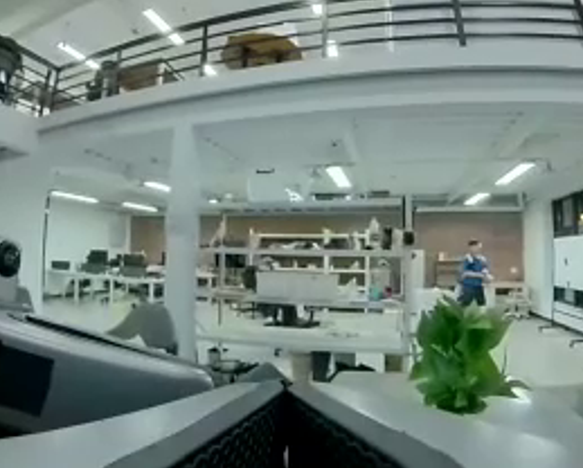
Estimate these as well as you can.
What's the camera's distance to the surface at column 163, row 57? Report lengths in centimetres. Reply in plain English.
The surface at column 163, row 57 appears at a camera distance of 375.3 centimetres.
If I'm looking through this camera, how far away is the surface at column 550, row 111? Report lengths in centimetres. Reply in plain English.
The camera sees the surface at column 550, row 111 at a depth of 244.5 centimetres.
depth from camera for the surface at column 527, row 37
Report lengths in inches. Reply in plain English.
The surface at column 527, row 37 sits 97.8 inches from the camera.
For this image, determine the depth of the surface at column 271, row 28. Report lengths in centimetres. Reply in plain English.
Seen from the camera, the surface at column 271, row 28 lies at a depth of 339.1 centimetres.
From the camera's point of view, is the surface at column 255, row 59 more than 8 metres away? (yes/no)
No
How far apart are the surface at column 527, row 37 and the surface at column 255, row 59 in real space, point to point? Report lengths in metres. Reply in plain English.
The actual distance between the surface at column 527, row 37 and the surface at column 255, row 59 is close to 2.766 metres.
